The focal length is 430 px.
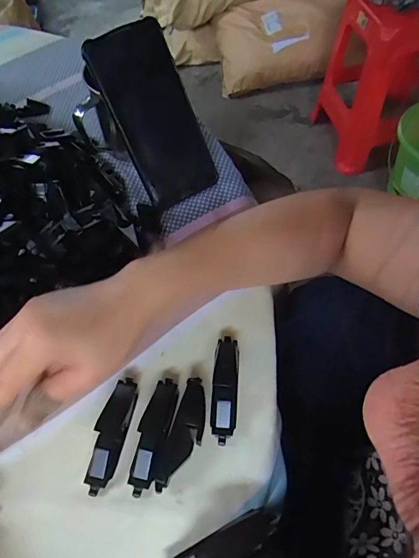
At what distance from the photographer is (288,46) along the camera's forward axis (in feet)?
5.751

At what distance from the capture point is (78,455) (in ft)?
1.043

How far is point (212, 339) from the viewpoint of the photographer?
361mm

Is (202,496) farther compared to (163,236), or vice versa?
(163,236)

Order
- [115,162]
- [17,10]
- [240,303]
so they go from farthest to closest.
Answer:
[17,10] → [115,162] → [240,303]

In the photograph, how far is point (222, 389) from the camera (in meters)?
0.317

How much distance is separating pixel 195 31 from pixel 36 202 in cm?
195.3

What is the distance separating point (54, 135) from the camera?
0.463 meters

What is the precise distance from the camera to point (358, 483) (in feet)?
1.229

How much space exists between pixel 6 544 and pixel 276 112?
1834 mm

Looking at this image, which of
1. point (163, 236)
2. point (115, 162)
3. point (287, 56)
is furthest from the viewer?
point (287, 56)

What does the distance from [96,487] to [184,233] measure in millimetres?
233

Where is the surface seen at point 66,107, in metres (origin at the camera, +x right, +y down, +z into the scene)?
(-0.180, -0.216, 0.544)

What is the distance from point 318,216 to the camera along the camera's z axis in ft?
1.131

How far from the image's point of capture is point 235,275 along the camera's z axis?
13.44 inches

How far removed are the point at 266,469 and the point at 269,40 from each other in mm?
1870

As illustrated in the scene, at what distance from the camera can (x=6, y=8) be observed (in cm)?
111.9

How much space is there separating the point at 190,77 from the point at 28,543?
223.0cm

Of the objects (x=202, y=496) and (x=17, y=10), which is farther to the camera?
(x=17, y=10)

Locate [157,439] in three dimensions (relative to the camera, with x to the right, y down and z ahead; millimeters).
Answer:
(-37, 114, 306)

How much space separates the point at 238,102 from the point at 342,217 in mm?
1714

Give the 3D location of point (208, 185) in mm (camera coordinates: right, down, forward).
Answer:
(-1, -99, 454)

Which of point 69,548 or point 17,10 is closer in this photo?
point 69,548
